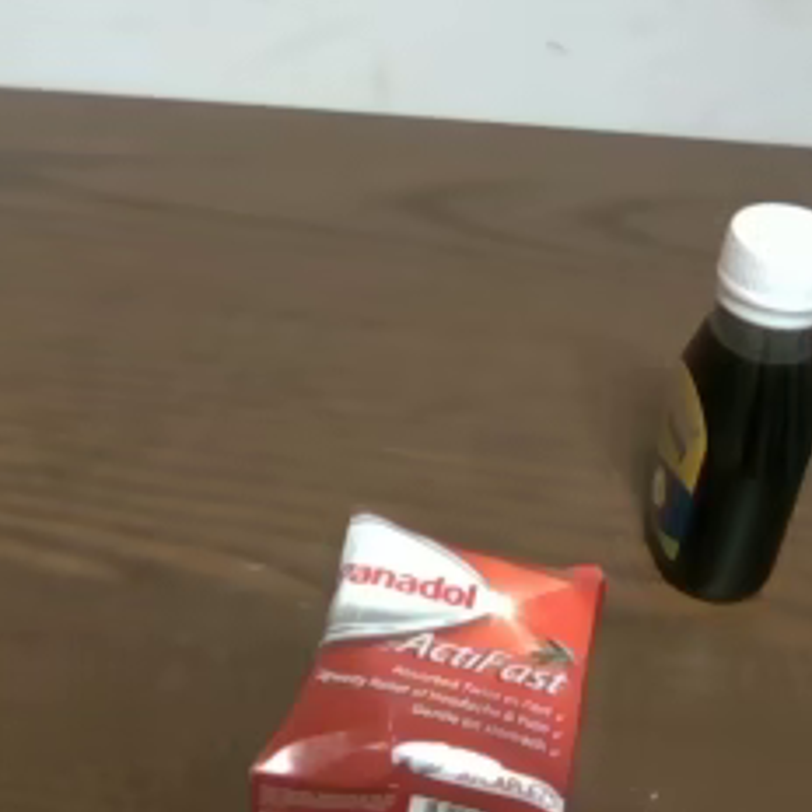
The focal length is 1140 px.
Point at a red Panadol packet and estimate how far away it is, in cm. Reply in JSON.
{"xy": [414, 771], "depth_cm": 24.1}
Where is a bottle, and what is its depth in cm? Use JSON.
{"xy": [733, 456], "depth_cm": 29.6}
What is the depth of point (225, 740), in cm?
28.7
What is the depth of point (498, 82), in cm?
57.2
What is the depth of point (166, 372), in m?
0.411
